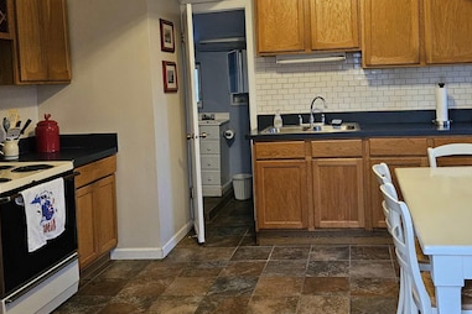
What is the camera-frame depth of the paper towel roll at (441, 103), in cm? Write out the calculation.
Edges: (440, 82), (442, 123)
Real size across the view: about 35.8 cm
Apparent size = sqrt((442 - 440)^2 + (123 - 82)^2) = 41 px
Focal length: about 470 px
Depth = focal length * real size / apparent size = 470 * 35.8 / 41 = 410.4 cm
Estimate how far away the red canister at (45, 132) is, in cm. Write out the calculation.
Edges: (45, 113), (50, 155)
Real size across the view: about 31.3 cm
Apparent size = sqrt((50 - 45)^2 + (155 - 113)^2) = 42 px
Depth = focal length * real size / apparent size = 470 * 31.3 / 42 = 350.3 cm
